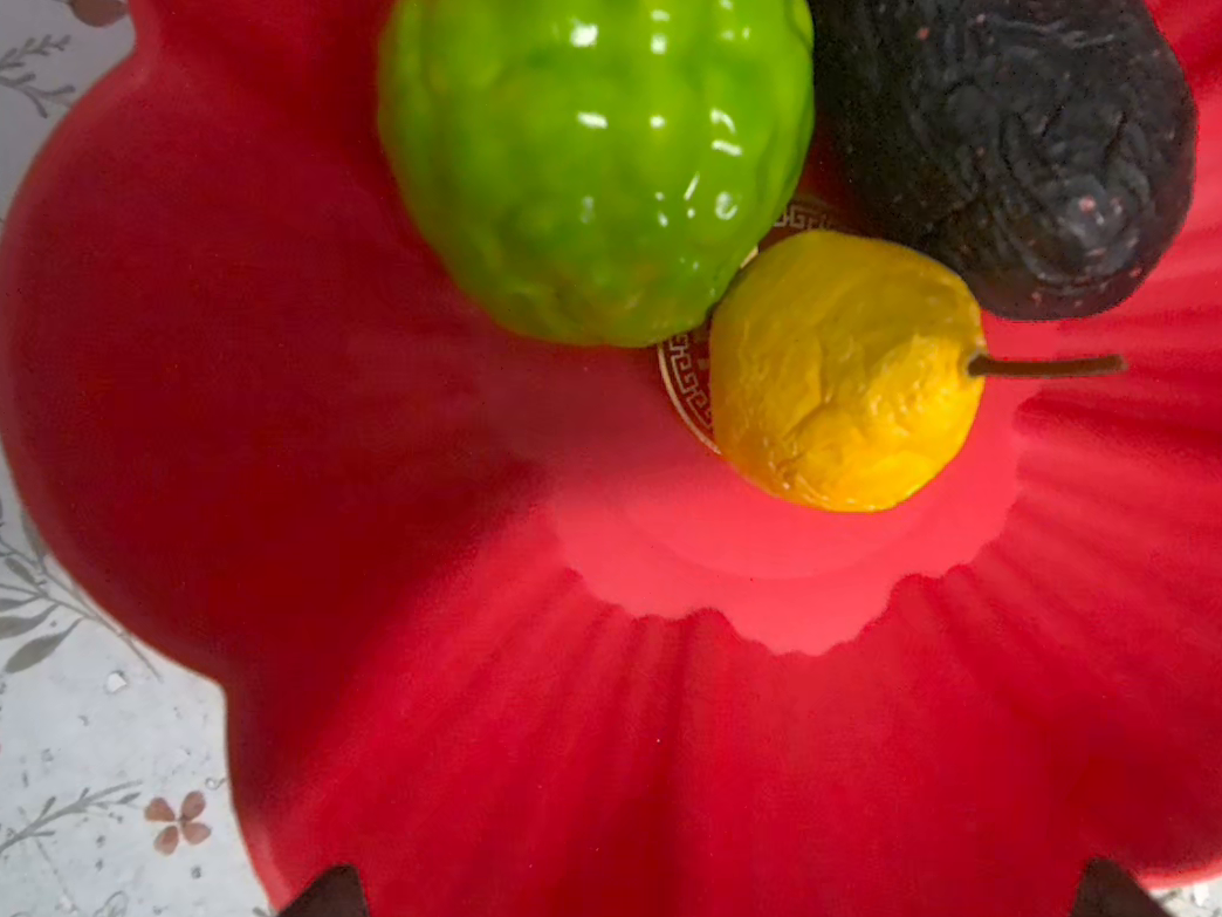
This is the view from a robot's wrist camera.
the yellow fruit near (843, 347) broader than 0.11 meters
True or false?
false
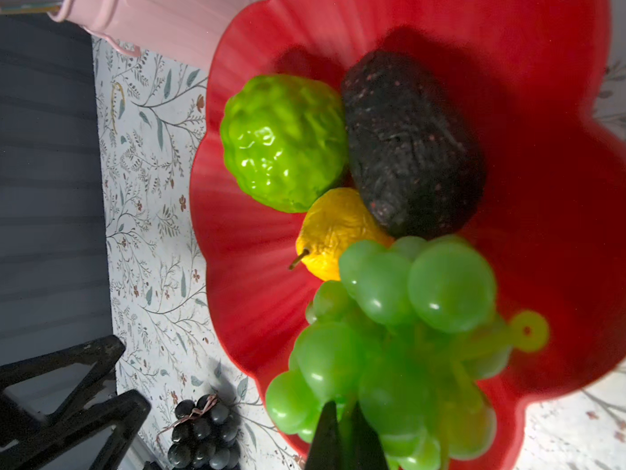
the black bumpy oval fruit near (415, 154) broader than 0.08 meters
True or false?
false
